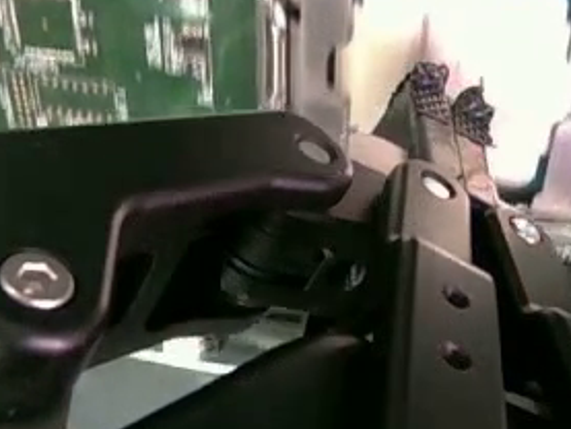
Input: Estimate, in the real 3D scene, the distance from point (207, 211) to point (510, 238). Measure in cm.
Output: I get 4.9 centimetres.
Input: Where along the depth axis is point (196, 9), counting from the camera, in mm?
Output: Close to 175 millimetres.
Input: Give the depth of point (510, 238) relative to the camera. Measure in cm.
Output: About 12.0 centimetres.
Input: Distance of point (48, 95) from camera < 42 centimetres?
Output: yes
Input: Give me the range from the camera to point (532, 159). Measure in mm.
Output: Maybe 165 millimetres.
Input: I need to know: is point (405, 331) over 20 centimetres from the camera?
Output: no
